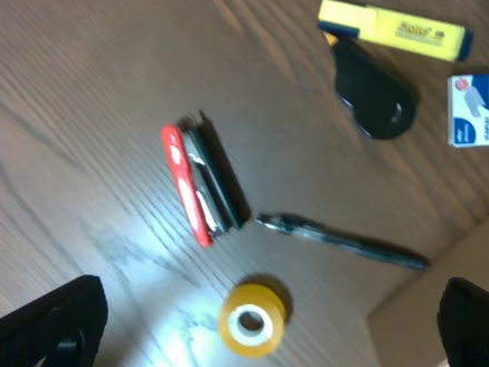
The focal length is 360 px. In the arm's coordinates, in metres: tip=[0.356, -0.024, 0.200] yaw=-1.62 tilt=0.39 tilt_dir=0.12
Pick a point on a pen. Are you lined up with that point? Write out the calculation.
Pen: at (287, 224)
Where the gripper would land: (285, 190)
Gap right in the picture ≈ 0.002 m
Gap up in the picture ≈ -0.028 m
Picture right, in the arm's axes = (cos(yaw), sin(yaw)) = (cos(-1.62), sin(-1.62)) = (-0.049, -0.999)
Picture up, in the arm's axes = (-sin(yaw), cos(yaw)) = (0.999, -0.049)
Move = gap right × picture right + gap up × picture up = 0.002 × (-0.049, -0.999) + (-0.028) × (0.999, -0.049) = (-0.028, -0.001) m
New position = tip + move = (0.356, -0.024) + (-0.028, -0.001) = (0.328, -0.025) m
Distance to move = √((-0.028)² + (-0.001)²) = 0.028 m
Lined up (within 0.02 m)? 0.028 ≥ 0.02, so no
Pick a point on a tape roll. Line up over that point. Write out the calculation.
Tape roll: at (252, 314)
Where the gripper would land: (285, 190)
Gap right in the picture ≈ -0.027 m
Gap up in the picture ≈ -0.110 m
Picture right, in the arm's axes = (cos(yaw), sin(yaw)) = (cos(-1.62), sin(-1.62)) = (-0.049, -0.999)
Picture up, in the arm's axes = (-sin(yaw), cos(yaw)) = (0.999, -0.049)
Move = gap right × picture right + gap up × picture up = -0.027 × (-0.049, -0.999) + (-0.110) × (0.999, -0.049) = (-0.109, 0.032) m
New position = tip + move = (0.356, -0.024) + (-0.109, 0.032) = (0.247, 0.008) m
Distance to move = √((-0.109)² + 0.032²) = 0.114 m
Already lined up (within 0.02 m)? 0.114 ≥ 0.02, so no
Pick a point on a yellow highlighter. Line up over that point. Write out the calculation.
Yellow highlighter: at (421, 35)
Where the gripper would land: (285, 190)
Gap right in the picture ≈ 0.100 m
Gap up in the picture ≈ 0.121 m
Picture right, in the arm's axes = (cos(yaw), sin(yaw)) = (cos(-1.62), sin(-1.62)) = (-0.049, -0.999)
Picture up, in the arm's axes = (-sin(yaw), cos(yaw)) = (0.999, -0.049)
Move = gap right × picture right + gap up × picture up = 0.100 × (-0.049, -0.999) + 0.121 × (0.999, -0.049) = (0.116, -0.106) m
New position = tip + move = (0.356, -0.024) + (0.116, -0.106) = (0.472, -0.130) m
Distance to move = √(0.116² + (-0.106)²) = 0.157 m
Already lined up (within 0.02 m)? 0.157 ≥ 0.02, so no
